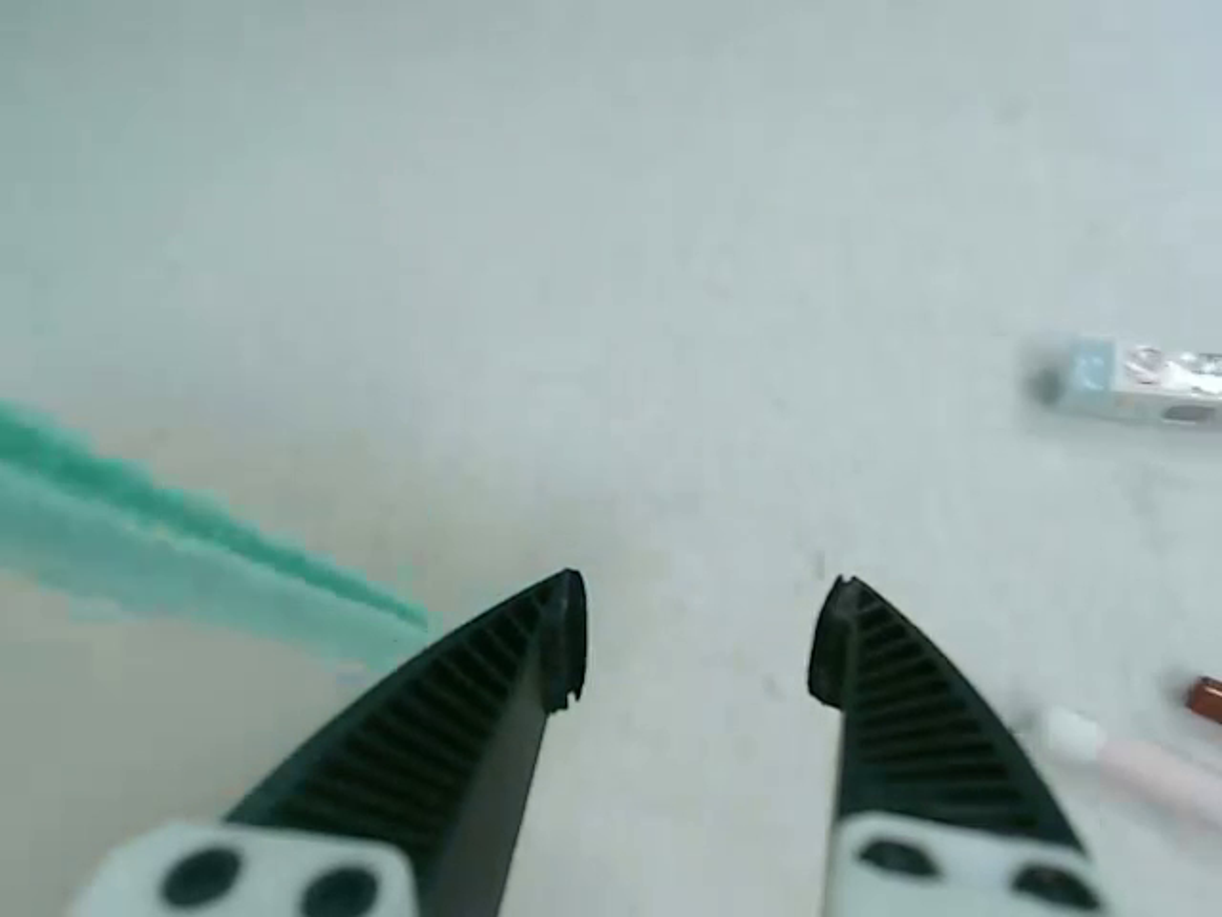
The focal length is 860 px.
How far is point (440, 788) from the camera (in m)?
0.09
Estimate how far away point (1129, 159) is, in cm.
25.0
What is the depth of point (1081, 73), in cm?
26.2
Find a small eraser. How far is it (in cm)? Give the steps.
Location: (1142, 375)
Opposite edges: (1136, 419), (1147, 344)
Span in pixels = √((1147 − 1136)² + (419 − 344)²) = 76 px
Real span ≈ 1.9 cm
Depth = focal length × real span / span in pixels = 860 × 1.9 / 76 = 21.5 cm
